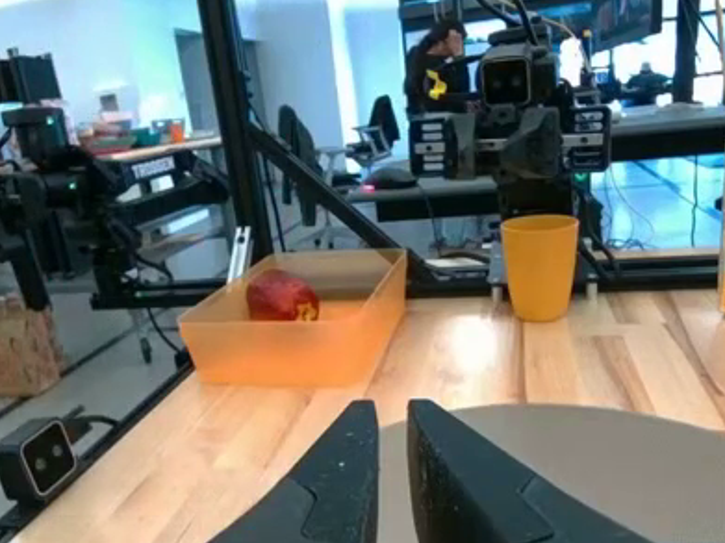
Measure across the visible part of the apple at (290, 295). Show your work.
Physical size ~ 7.8 cm
Edges: (247, 295), (316, 295)
Size in the image = 316 - 247 = 69 px
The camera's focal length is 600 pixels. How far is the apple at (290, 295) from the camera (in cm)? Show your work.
Depth = focal length * physical size / size in the image = 600 * 7.8 / 69 = 67.8 cm
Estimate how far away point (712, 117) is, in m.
1.074
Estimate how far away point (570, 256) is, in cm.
62.6
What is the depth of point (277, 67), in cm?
516.6
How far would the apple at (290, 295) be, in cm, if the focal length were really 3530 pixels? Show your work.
Depth = focal length * physical size / size in the image = 3530 * 7.8 / 69 = 399.0 cm
